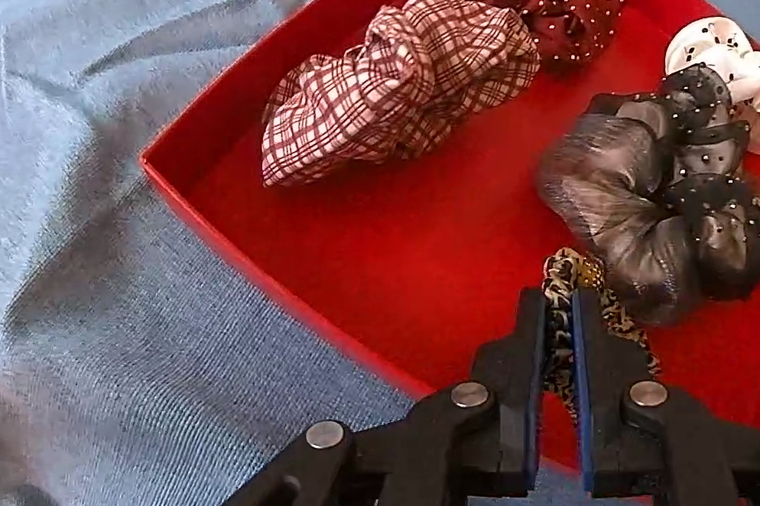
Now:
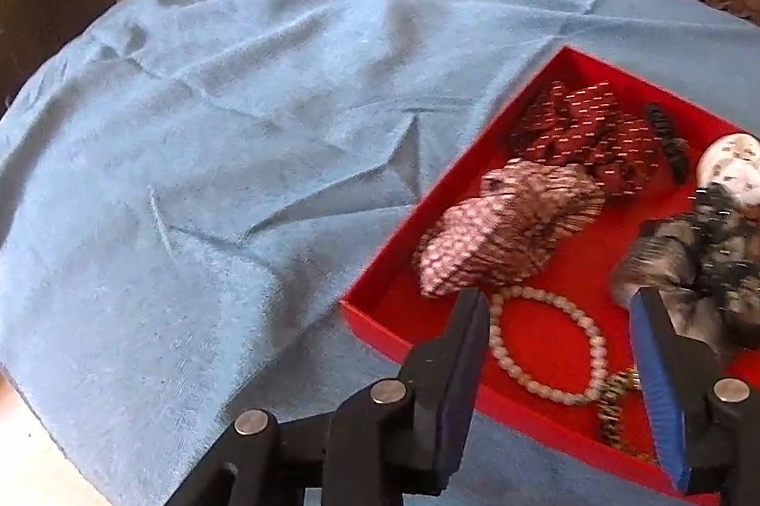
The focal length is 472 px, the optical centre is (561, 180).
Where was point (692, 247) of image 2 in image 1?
[663, 141]
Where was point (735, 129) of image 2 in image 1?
[716, 12]
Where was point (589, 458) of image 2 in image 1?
hidden
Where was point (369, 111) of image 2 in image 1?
out of view
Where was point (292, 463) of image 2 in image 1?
on the gripper
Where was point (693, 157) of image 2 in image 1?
[659, 38]
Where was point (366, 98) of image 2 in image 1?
out of view
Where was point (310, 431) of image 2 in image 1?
on the gripper
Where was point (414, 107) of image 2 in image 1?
out of view
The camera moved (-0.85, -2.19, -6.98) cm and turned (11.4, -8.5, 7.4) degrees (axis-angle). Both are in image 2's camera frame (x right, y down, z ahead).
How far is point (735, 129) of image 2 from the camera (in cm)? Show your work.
In image 1: (716, 12)
Lens distortion: too large to triangulate
Depth by eye ≈ 31.1 cm
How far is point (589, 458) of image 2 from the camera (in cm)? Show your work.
In image 1: hidden, so can't triangulate
Depth by eye ≈ 17.6 cm
